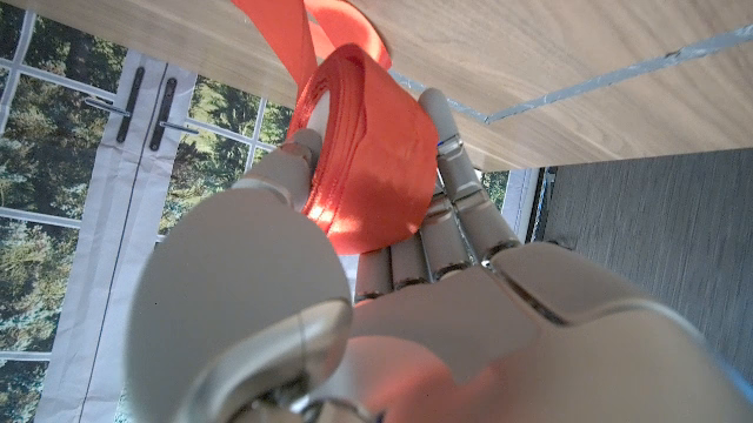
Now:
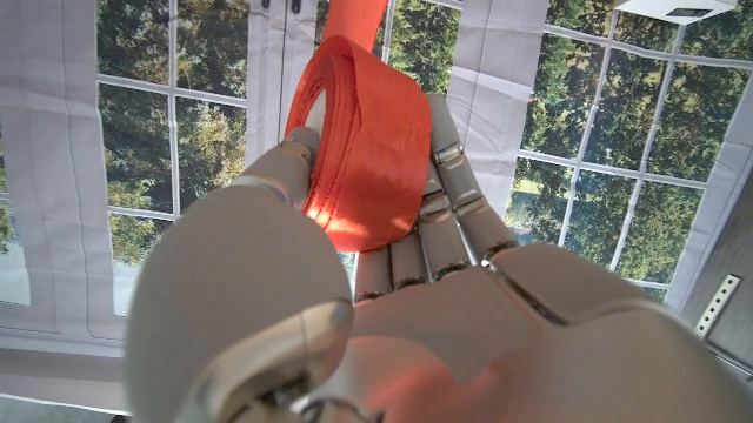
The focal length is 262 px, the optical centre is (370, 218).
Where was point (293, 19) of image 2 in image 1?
[150, 155]
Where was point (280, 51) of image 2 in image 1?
[131, 180]
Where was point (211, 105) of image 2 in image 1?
[30, 224]
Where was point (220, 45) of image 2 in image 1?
[56, 168]
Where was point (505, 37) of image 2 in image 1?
hidden
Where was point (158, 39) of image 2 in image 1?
out of view
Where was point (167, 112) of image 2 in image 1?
out of view
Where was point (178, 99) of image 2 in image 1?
out of view
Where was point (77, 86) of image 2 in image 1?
out of view
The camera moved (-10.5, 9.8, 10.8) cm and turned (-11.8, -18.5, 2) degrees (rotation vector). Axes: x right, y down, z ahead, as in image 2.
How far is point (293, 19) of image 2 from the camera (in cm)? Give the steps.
Same point in image 1: (150, 155)
Lens distortion: small, but non-square pixels can throw off triangulation
Depth ≈ 41.2 cm
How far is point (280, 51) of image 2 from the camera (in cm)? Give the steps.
Same point in image 1: (131, 180)
Lens distortion: small, but non-square pixels can throw off triangulation
Depth ≈ 41.8 cm
